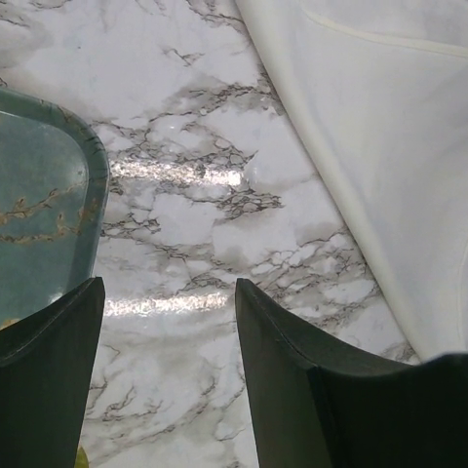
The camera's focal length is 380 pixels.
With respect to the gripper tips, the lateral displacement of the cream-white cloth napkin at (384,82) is 20.8 centimeters right.
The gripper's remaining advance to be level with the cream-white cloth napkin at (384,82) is 28.5 centimeters.
